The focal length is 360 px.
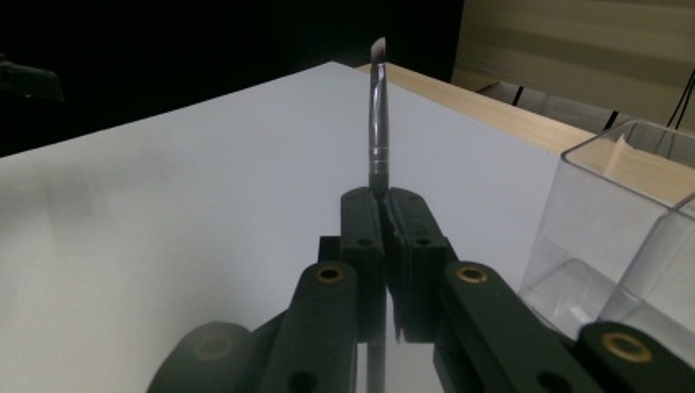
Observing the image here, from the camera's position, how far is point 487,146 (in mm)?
349

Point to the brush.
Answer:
[377, 123]

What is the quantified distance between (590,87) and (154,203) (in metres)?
1.44

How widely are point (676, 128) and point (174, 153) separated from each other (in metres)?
1.41

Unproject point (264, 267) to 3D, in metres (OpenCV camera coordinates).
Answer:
(-0.059, 0.052, 0.255)

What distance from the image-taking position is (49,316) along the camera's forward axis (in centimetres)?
23.9

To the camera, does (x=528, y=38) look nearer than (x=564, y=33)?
No

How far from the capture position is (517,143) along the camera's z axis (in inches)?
13.71

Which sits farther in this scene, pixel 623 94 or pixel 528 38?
pixel 528 38

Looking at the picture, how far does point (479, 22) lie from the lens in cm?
148.2

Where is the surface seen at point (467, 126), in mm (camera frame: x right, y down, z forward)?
(130, -74, 383)

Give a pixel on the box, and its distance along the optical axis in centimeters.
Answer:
[623,213], 14.0 centimeters

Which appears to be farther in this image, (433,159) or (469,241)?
(433,159)

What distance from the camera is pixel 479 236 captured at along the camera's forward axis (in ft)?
0.84

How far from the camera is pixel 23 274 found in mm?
274

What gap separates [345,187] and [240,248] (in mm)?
105

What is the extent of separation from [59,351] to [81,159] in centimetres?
27.6

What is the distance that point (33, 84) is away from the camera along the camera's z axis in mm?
302

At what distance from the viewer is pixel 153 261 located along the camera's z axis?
272 millimetres
